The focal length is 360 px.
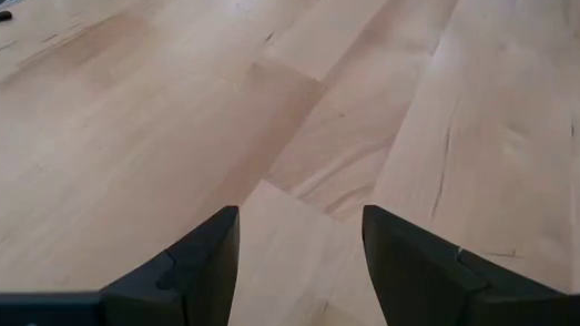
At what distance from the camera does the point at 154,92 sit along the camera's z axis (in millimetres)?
185

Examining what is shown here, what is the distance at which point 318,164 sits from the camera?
0.580 ft

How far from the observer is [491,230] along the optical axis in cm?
17.3

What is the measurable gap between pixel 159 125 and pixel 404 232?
0.130 metres

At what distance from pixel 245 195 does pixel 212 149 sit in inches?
1.17

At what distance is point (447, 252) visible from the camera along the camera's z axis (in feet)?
0.250

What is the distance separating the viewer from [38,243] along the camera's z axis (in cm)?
12.9

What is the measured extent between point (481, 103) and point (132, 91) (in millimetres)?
208

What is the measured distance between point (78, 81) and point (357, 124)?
150 mm

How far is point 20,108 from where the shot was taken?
0.163 metres

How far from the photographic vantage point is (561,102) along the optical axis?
0.248 m

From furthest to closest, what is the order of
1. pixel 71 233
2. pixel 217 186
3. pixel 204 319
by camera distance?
pixel 217 186 → pixel 71 233 → pixel 204 319

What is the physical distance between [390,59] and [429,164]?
0.284 ft

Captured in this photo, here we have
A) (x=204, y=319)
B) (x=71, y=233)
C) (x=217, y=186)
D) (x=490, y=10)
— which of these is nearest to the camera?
(x=204, y=319)

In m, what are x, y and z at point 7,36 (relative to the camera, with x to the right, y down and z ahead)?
(-0.158, -0.071, 0.190)

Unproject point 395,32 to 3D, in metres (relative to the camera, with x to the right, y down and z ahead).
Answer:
(0.076, -0.094, 0.263)

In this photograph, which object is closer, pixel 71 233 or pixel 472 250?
pixel 71 233

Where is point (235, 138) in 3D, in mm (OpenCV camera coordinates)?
(-27, -12, 177)

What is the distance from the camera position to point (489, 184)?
191 mm

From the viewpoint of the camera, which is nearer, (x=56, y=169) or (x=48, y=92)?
(x=56, y=169)

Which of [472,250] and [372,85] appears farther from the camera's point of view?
[372,85]

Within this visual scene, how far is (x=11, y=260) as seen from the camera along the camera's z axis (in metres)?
0.124
